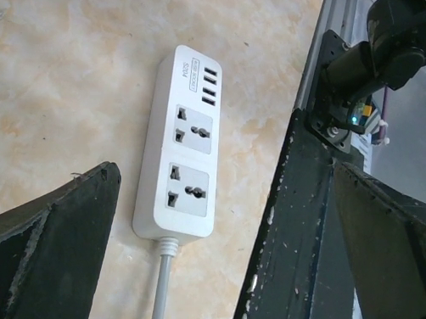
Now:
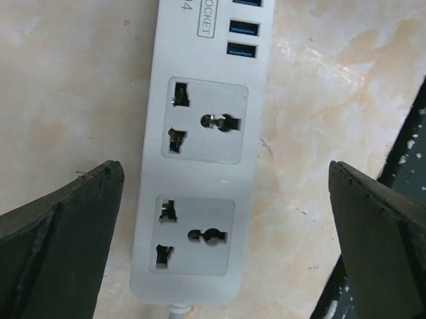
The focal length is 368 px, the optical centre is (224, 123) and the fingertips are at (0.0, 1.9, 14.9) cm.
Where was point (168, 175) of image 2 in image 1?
[175, 152]
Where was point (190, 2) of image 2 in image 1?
[186, 74]
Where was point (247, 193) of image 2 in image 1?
[214, 172]
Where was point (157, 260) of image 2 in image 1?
[168, 201]
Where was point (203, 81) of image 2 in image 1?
[192, 110]
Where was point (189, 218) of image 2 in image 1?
[186, 179]
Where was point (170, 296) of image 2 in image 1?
[176, 225]
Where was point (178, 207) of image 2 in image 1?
[180, 171]
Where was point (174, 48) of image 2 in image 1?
[178, 92]
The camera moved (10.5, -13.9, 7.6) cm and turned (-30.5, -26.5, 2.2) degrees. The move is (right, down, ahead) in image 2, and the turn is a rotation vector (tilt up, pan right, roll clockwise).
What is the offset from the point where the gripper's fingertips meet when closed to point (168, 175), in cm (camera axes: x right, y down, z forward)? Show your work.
Match in image 1: (175, 152)
Lens distortion: small
With the camera's turn undone = (175, 152) rotated by (30.5, 26.5, -2.2) degrees = (356, -66)
Shift in y = -66 - 175 = -241 px
Pixels from centre = -66 - 123 = -189 px
Depth = (focal length × move down - pixels from centre × move ahead) / shift = (368 × (-13.9) - (-189) × 7.6) / (-241) = (-5115.2 - (-1436.4)) / (-241) = -3678.8 / (-241) = 15.3 cm
Right of the camera = (x - centre x) × depth / focal length = (168 - 224) × 15.3 / 368 = -2.3 cm
Down from the camera = (y - centre y) × depth / focal length = (175 - 123) × 15.3 / 368 = 2.2 cm
From the fingertips = (right, down, depth) - fingertips = (-2.3, 2.2, 15.3) - (0.0, 1.9, 14.9) = (-2.3, 0.3, 0.4) cm
Would closing now pinch that exact spot? maybe
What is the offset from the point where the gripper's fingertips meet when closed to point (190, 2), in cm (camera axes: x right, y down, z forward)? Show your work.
Match in image 1: (186, 74)
Lens distortion: small
With the camera's turn undone = (186, 74) rotated by (30.5, 26.5, -2.2) degrees = (374, -185)
Shift in y = -185 - 2 = -187 px
Pixels from centre = -185 - 123 = -308 px
Depth = (focal length × move down - pixels from centre × move ahead) / shift = (368 × (-13.9) - (-308) × 7.6) / (-187) = (-5115.2 - (-2340.8)) / (-187) = -2774.4 / (-187) = 14.8 cm
Right of the camera = (x - centre x) × depth / focal length = (190 - 224) × 14.8 / 368 = -1.4 cm
Down from the camera = (y - centre y) × depth / focal length = (2 - 123) × 14.8 / 368 = -4.9 cm
From the fingertips = (right, down, depth) - fingertips = (-1.4, -4.9, 14.8) - (0.0, 1.9, 14.9) = (-1.4, -6.8, -0.1) cm
Would closing now pinch that exact spot? no
